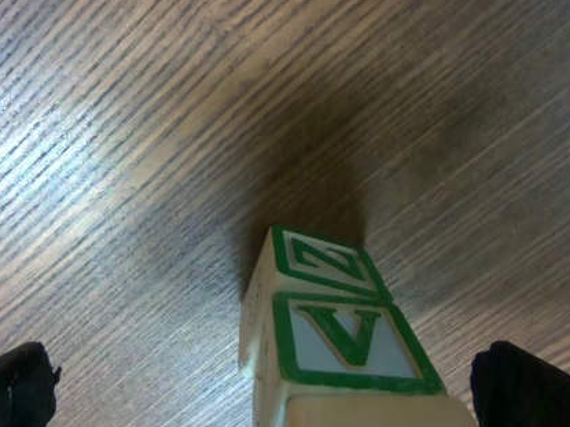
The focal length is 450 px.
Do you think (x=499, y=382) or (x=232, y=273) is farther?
(x=232, y=273)

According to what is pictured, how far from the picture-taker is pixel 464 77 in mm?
119

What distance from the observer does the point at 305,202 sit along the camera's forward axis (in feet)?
0.42

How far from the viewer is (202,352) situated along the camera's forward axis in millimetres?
145

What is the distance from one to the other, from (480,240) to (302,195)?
0.06 m

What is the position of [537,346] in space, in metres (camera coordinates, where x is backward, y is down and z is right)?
(-0.153, 0.045, 0.085)

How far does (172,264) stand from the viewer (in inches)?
5.21

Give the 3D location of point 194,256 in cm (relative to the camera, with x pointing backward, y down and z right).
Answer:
(-13.2, 1.3, -2.7)

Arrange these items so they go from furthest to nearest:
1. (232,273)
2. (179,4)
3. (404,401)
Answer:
(232,273)
(179,4)
(404,401)

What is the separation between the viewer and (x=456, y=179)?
0.13 metres

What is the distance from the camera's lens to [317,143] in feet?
0.40

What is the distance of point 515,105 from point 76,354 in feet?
0.50

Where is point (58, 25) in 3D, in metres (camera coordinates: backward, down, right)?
(-0.107, -0.046, -0.056)

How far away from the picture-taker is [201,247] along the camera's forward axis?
131mm

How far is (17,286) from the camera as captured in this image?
132 millimetres

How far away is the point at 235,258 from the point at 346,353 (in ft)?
0.19

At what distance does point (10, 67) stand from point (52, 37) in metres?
0.01

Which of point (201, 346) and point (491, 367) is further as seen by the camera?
point (201, 346)

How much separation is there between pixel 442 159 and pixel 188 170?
71 millimetres

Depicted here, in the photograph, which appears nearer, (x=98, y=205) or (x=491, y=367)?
(x=491, y=367)

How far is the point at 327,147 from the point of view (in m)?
0.12

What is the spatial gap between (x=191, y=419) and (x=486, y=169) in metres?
0.13

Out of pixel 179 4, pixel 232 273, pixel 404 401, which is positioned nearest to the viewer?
pixel 404 401
